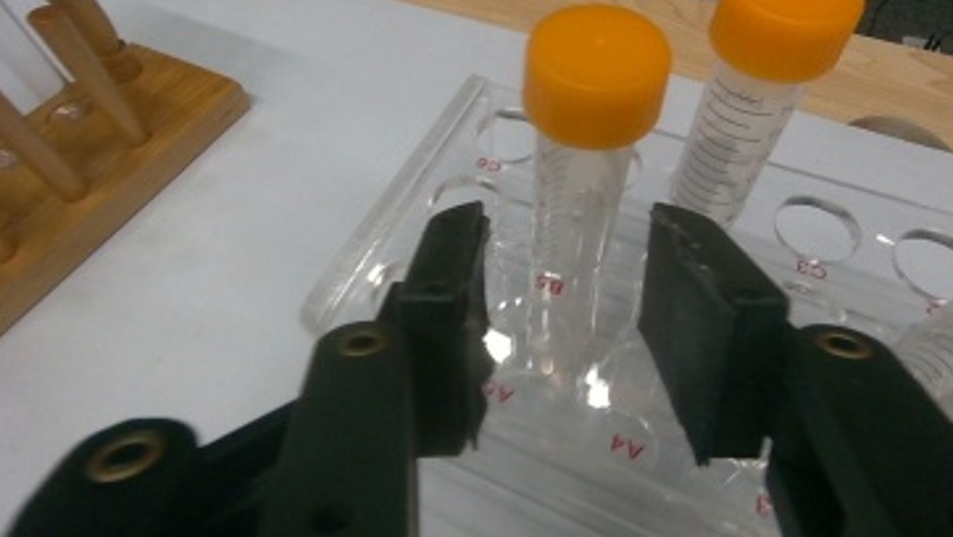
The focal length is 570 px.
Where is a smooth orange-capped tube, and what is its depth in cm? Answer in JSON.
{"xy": [598, 48], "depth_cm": 7.9}
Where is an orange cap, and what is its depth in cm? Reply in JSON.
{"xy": [791, 1], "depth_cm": 8.6}
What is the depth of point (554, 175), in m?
0.094
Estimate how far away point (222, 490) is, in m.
0.062
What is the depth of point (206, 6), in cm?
30.5
